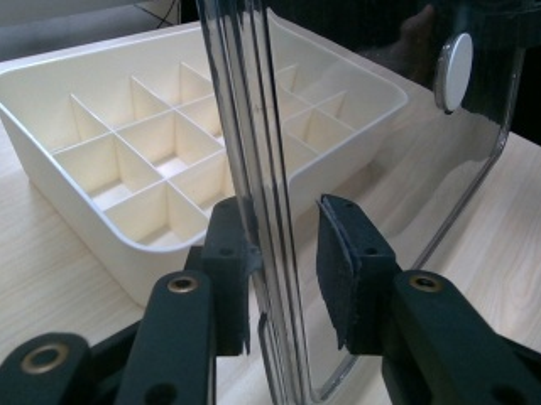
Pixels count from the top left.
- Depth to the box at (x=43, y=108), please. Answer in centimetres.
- About 27.7 centimetres from the camera.
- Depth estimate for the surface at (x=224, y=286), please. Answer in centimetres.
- The surface at (x=224, y=286) sits about 7.7 centimetres away.
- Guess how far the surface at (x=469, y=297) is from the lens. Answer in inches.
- About 11.5 inches.
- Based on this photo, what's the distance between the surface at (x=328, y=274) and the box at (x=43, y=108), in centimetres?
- Just about 28.2 centimetres.
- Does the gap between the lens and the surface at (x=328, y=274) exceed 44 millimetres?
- yep
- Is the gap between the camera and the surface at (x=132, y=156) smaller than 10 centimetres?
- nope
